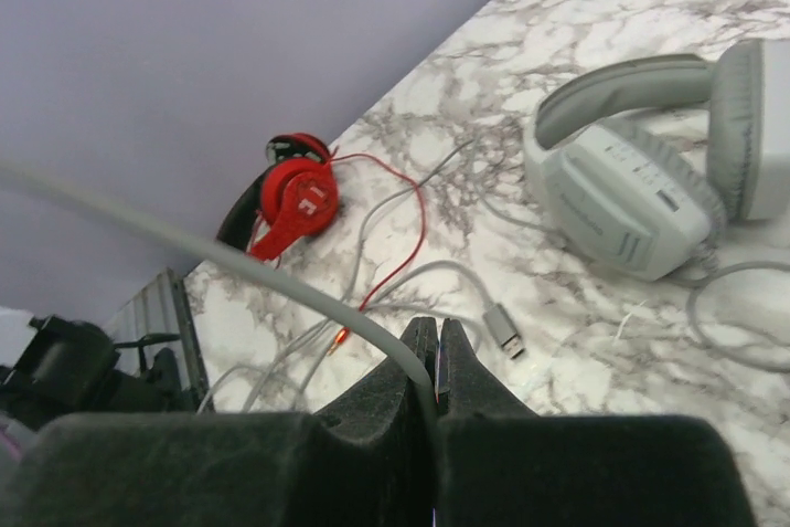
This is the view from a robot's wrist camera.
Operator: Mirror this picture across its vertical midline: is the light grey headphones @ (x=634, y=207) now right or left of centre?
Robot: left
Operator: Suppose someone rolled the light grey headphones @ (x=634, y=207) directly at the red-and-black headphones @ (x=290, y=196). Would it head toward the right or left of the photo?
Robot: left
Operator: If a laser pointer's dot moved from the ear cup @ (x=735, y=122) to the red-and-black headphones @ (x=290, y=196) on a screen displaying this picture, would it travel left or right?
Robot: left
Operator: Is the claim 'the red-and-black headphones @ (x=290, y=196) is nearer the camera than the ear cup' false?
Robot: yes
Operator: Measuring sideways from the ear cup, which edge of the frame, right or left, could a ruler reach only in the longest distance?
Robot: left
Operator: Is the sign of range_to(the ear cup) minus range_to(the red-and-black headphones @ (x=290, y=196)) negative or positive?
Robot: negative
